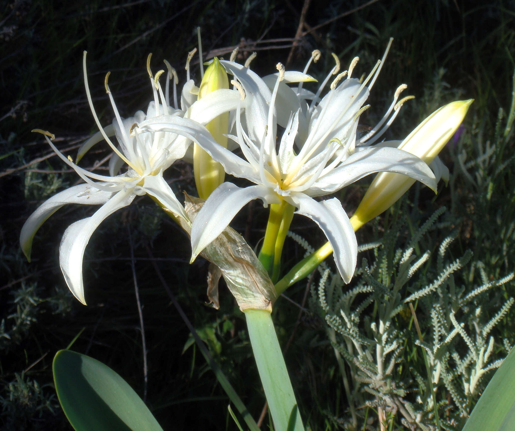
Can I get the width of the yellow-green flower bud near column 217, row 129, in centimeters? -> Around 1.1 cm
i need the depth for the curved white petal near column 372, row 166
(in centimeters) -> Around 21.2 cm
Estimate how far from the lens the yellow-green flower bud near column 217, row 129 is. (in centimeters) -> Around 23.3 cm
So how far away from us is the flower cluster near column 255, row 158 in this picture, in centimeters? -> Around 22.9 cm
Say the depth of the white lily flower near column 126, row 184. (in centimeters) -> Around 22.4 cm
